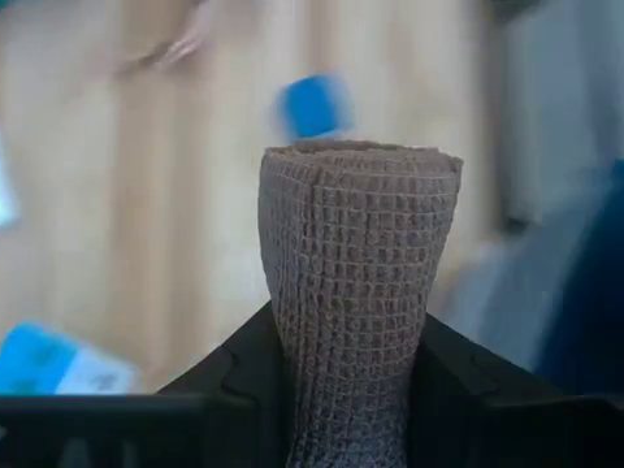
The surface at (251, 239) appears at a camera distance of 40 cm.
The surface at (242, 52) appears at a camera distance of 42 cm.
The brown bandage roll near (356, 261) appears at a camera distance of 7 cm.
